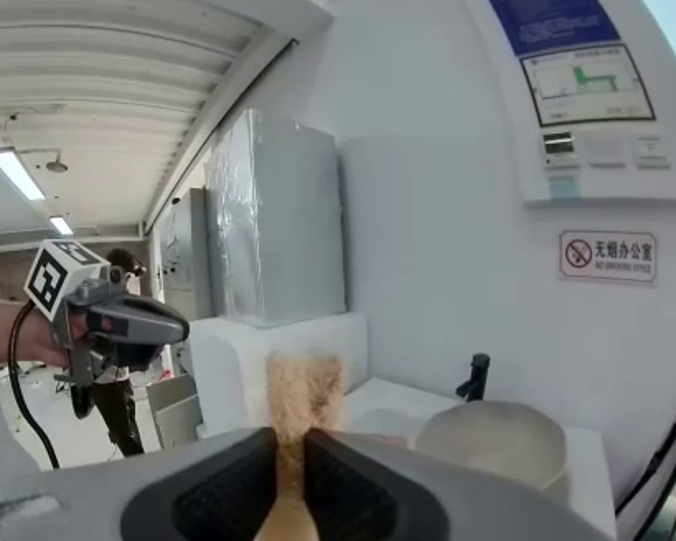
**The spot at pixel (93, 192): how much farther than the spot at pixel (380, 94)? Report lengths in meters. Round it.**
~1.65m

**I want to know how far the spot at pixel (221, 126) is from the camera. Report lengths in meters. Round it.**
~1.77m

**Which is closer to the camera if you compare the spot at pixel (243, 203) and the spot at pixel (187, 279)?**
The spot at pixel (243, 203)

